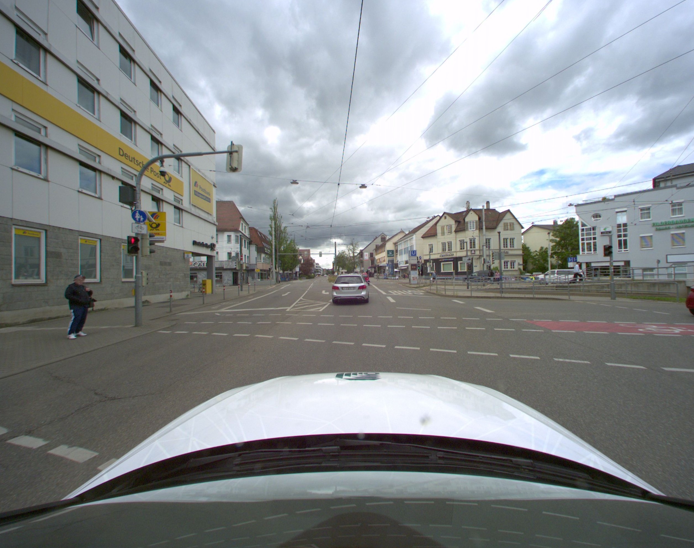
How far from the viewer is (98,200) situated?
1222 centimetres

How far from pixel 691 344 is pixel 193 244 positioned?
80.3 ft

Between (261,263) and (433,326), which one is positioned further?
(261,263)

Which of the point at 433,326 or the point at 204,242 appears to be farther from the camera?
the point at 204,242

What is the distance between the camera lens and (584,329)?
670cm

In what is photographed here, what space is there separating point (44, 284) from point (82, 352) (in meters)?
6.69

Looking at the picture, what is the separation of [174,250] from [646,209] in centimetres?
4768

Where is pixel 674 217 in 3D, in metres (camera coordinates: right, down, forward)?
(35.32, -6.02, 27.87)

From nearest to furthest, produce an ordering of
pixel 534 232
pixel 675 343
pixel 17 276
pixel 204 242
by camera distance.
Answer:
pixel 675 343, pixel 17 276, pixel 204 242, pixel 534 232

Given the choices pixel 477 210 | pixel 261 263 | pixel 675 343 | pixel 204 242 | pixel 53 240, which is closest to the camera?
pixel 675 343

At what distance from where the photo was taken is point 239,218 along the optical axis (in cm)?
4906

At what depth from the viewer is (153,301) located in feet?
52.6

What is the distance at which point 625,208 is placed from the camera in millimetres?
30663

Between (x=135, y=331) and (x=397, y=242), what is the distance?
7008 centimetres

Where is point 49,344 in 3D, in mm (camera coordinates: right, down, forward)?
(-7119, 1652, 6626)

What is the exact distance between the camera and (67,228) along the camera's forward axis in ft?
35.3

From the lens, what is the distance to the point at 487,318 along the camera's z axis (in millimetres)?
8451

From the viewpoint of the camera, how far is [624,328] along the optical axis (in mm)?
6791

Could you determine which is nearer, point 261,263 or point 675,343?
point 675,343

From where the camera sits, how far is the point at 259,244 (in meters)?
66.7

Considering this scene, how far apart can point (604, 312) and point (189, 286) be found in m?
23.6

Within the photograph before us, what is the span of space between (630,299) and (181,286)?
2627 cm

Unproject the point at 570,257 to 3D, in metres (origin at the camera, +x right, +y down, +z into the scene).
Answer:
(32.97, -2.45, 38.53)
